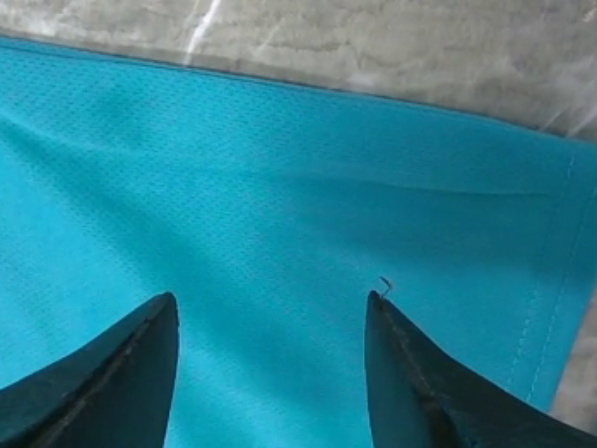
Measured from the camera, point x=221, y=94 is 17 cm away.
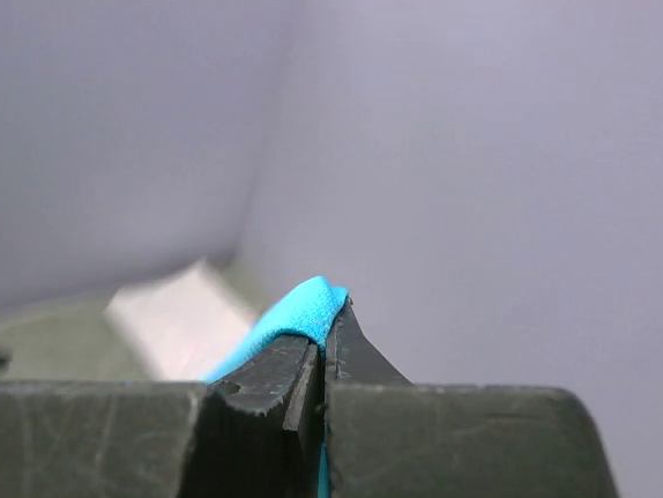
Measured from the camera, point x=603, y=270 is 49 cm away.
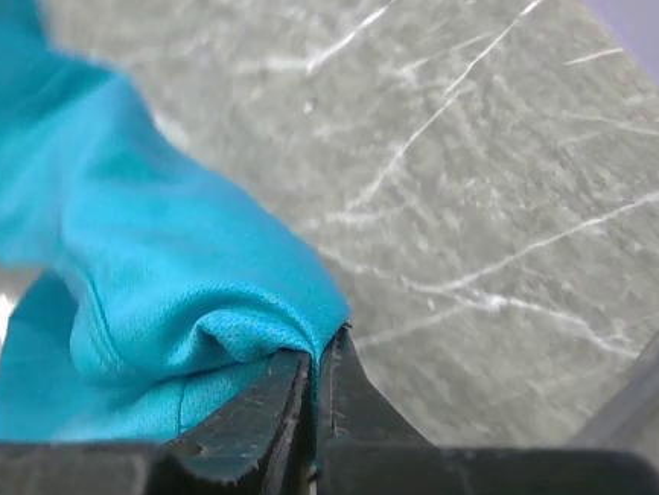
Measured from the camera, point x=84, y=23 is 53 cm away.
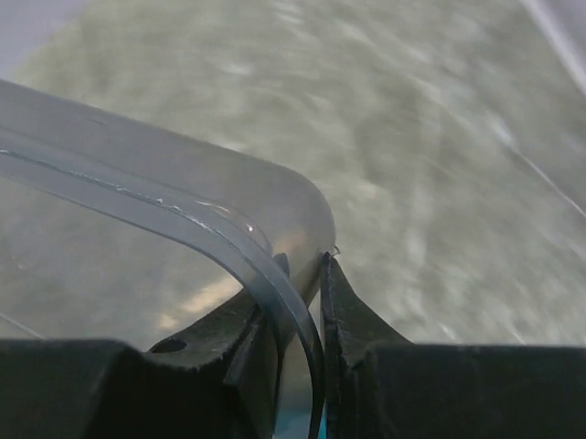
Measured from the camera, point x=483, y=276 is 32 cm away.
